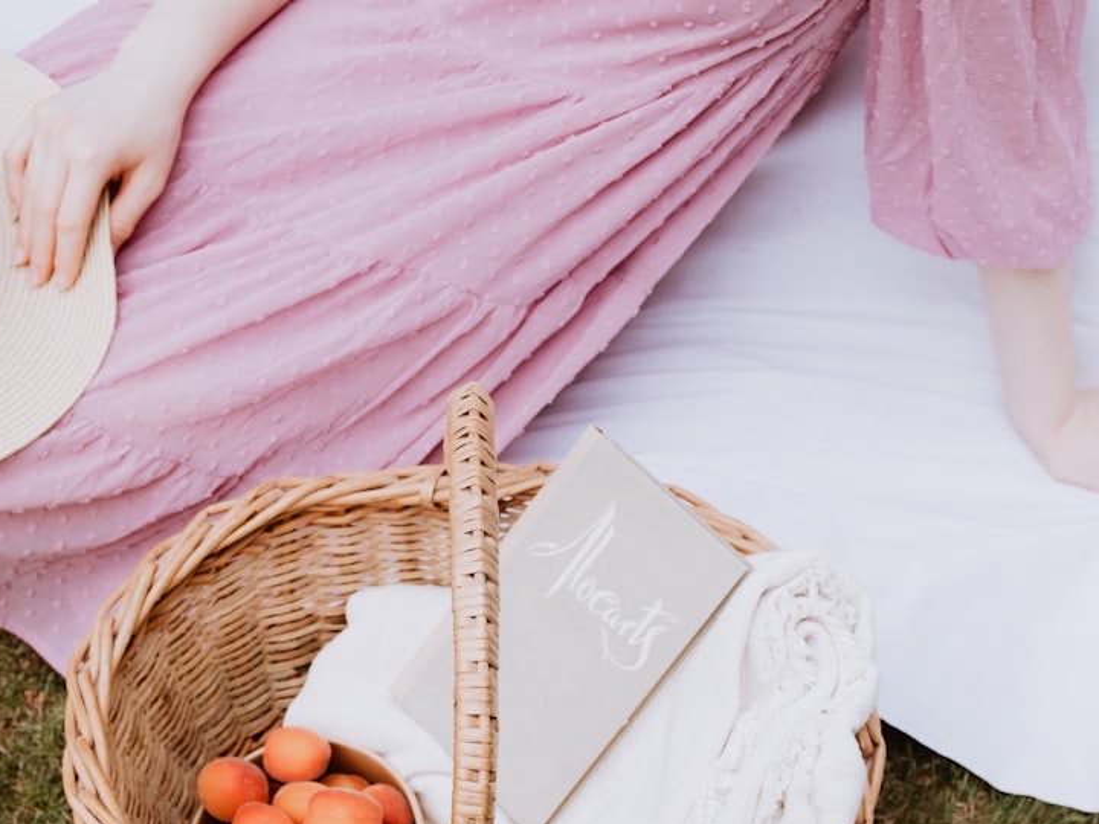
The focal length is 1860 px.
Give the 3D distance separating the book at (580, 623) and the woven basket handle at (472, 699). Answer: 21cm
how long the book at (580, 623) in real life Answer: 21cm
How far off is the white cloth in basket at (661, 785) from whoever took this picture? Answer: 104cm
